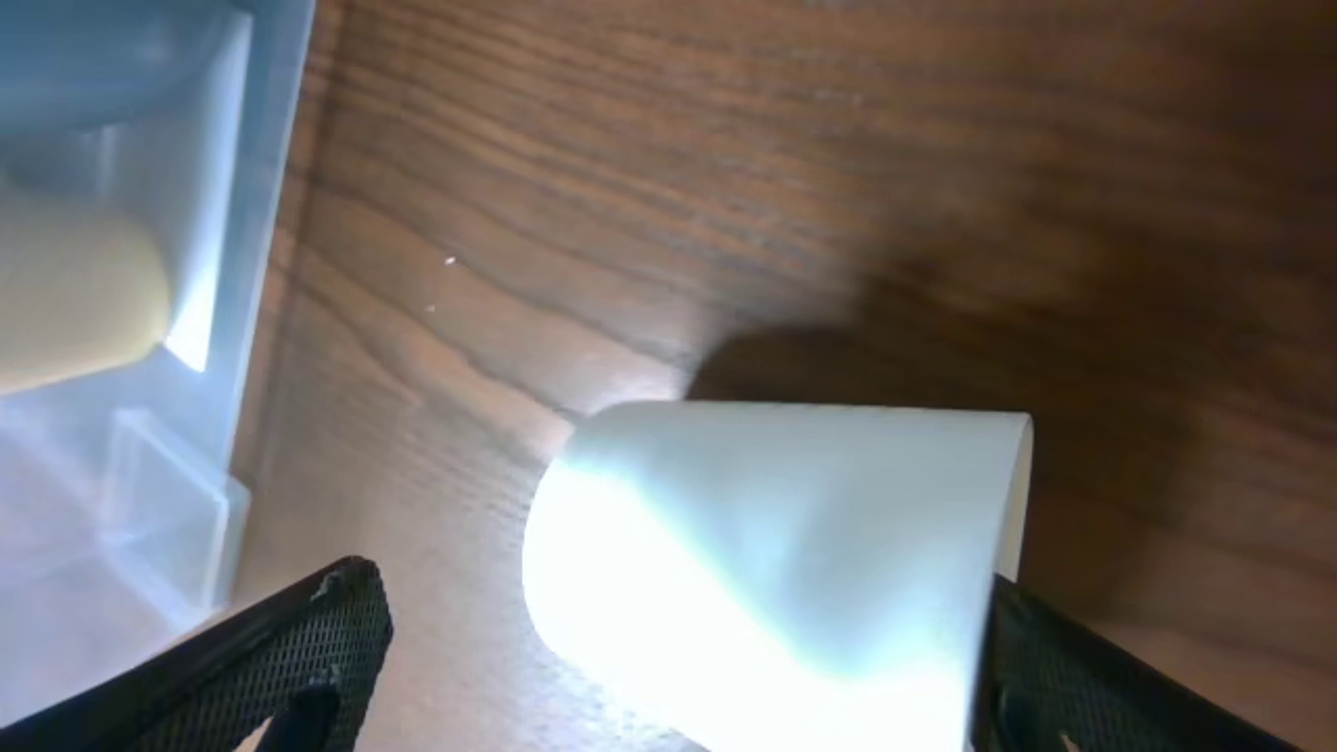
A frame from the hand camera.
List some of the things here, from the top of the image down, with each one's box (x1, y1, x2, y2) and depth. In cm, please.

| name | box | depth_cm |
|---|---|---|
| clear plastic container | [0, 0, 313, 725] | 28.8 |
| cream cylindrical object | [0, 186, 171, 395] | 21.7 |

